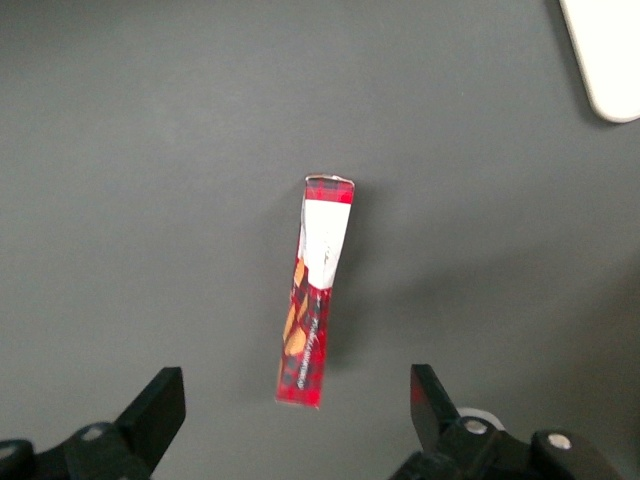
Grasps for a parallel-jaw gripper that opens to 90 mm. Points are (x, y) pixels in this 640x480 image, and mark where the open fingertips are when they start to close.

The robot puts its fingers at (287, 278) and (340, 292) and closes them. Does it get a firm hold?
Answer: Yes

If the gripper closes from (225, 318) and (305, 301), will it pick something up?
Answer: No

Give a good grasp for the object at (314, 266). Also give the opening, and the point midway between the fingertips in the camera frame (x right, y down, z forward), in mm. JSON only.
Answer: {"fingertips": [[284, 282], [341, 291]], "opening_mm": 53, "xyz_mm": [-9, 38, 355]}

